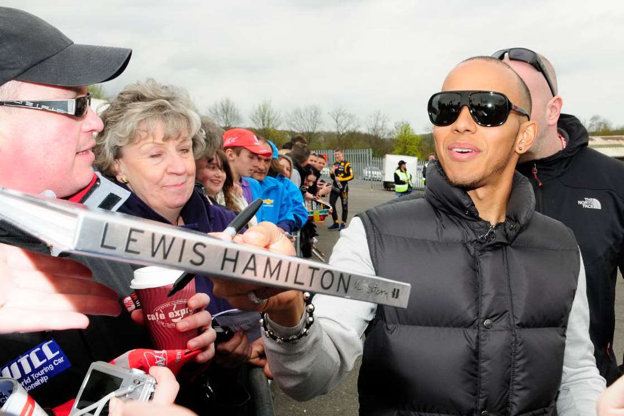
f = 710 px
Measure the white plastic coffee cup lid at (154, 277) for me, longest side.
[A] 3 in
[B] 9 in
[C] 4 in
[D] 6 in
A
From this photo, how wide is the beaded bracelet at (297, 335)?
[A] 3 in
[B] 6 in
A
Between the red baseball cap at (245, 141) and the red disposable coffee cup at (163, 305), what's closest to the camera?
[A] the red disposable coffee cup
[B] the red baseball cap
A
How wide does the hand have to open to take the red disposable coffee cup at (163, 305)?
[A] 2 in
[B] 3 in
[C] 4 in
B
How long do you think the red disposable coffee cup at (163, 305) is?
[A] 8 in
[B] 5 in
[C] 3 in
B
